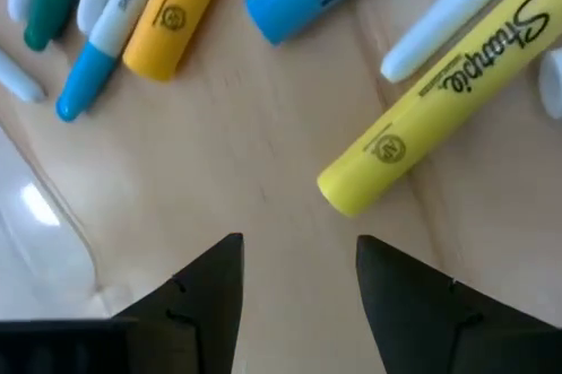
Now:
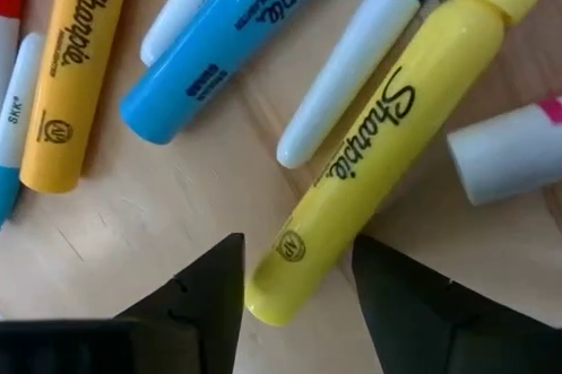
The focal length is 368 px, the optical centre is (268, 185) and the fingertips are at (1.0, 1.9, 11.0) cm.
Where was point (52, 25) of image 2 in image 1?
out of view
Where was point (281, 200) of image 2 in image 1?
[369, 111]
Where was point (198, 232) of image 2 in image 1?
[280, 139]
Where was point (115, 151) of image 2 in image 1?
[212, 53]
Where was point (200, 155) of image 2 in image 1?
[300, 63]
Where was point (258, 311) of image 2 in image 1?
[331, 193]
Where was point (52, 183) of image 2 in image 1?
[153, 69]
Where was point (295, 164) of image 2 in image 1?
[398, 77]
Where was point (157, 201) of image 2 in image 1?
[246, 104]
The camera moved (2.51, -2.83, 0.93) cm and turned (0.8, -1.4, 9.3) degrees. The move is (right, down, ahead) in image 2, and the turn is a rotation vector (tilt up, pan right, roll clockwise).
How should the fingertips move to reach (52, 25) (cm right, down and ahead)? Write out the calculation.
In image 1: out of view, so can't triangulate
Depth ≈ 9.5 cm
Right of the camera ≈ -5.7 cm
Down from the camera ≈ -4.2 cm
Offset = (right, down, depth) - fingertips = (-5.7, -4.2, 9.5) - (1.0, 1.9, 11.0) = (-6.7, -6.1, -1.5) cm
Would closing now pinch that exact spot? no
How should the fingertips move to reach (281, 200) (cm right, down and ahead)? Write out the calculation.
In image 1: (369, 111)
Lens distortion: small
With the camera's turn undone = (369, 111) rotated by (-0.8, 1.4, -9.3) degrees = (365, 100)
Shift in y = 100 - 200 = -100 px
Pixels from centre = 100 - 185 = -85 px
Depth = (focal length × move down - pixels from centre × move ahead) / shift = (368 × (-2.83) - (-85) × 0.93) / (-100) = (-1041.44 - (-79.05)) / (-100) = -962.39 / (-100) = 9.6 cm
Right of the camera = (x - centre x) × depth / focal length = (281 - 268) × 9.6 / 368 = 0.3 cm
Down from the camera = (y - centre y) × depth / focal length = (200 - 185) × 9.6 / 368 = 0.4 cm
Offset = (right, down, depth) - fingertips = (0.3, 0.4, 9.6) - (1.0, 1.9, 11.0) = (-0.7, -1.5, -1.4) cm
Would closing now pinch that exact spot? no
